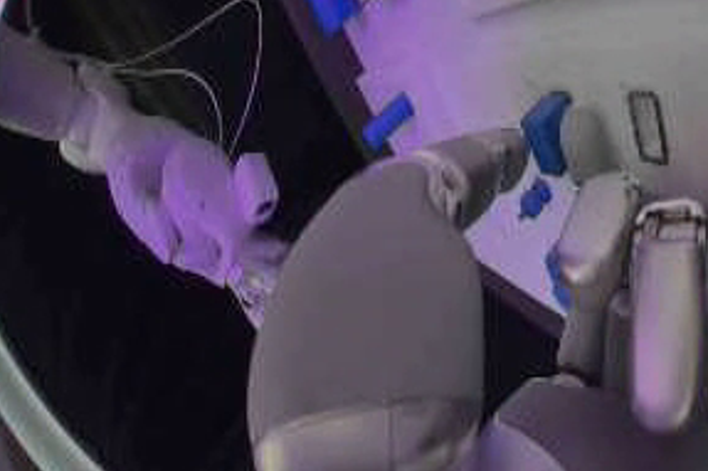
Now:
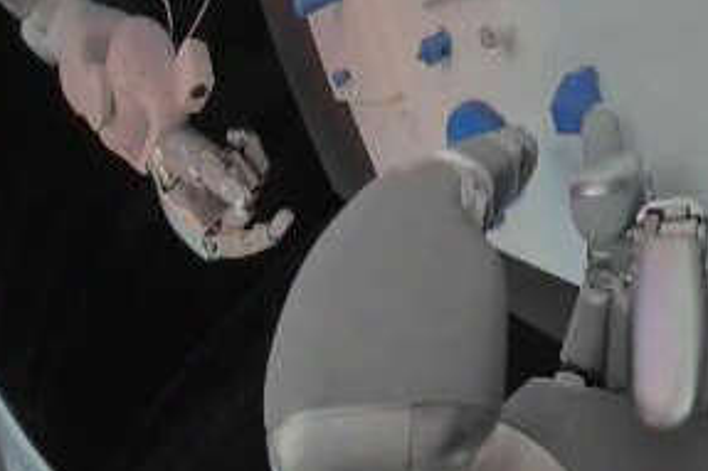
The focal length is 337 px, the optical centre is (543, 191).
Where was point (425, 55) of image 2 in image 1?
[527, 212]
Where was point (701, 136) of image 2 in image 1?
out of view
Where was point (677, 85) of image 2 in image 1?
out of view
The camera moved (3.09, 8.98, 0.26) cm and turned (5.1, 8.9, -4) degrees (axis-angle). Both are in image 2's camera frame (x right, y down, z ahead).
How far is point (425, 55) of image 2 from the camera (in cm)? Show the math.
Same point in image 1: (527, 212)
Lens distortion: too large to triangulate
Depth by eye ≈ 18.5 cm
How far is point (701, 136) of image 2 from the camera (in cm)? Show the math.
Same point in image 1: out of view, so can't triangulate
Depth by eye ≈ 12.6 cm
